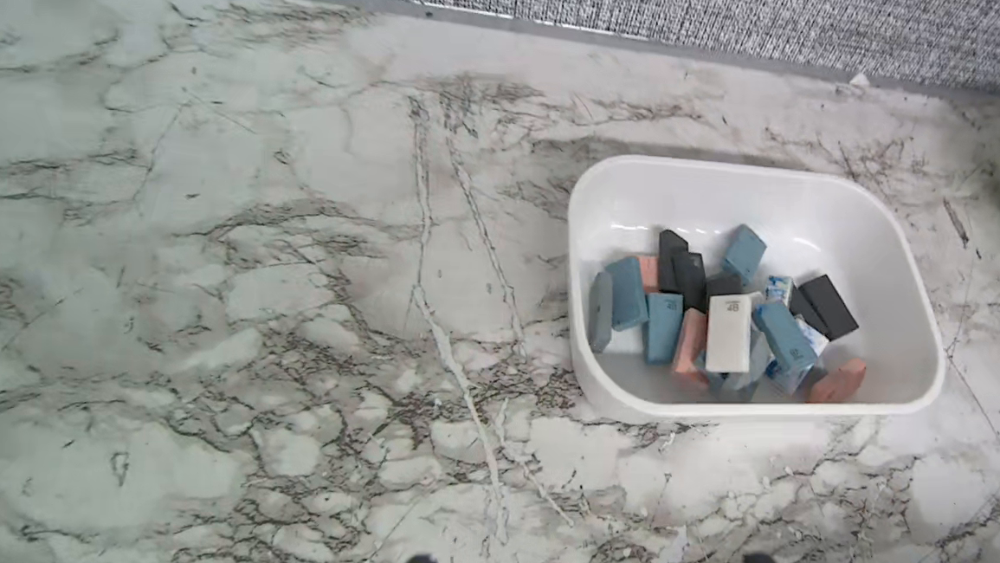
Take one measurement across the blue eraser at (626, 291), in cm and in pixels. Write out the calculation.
Actual size ≈ 4.5 cm
Endpoints: (623, 258), (631, 327)
Size in the image = √((631 − 623)² + (327 − 258)²) = 69 px
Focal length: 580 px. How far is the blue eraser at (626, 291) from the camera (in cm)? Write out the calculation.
Depth = focal length × actual size / size in the image = 580 × 4.5 / 69 = 37.8 cm
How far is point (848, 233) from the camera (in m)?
0.432
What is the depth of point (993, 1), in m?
0.559
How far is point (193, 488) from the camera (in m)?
0.298
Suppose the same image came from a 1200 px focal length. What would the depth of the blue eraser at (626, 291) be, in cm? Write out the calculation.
Depth = focal length × actual size / size in the image = 1200 × 4.5 / 69 = 78.3 cm
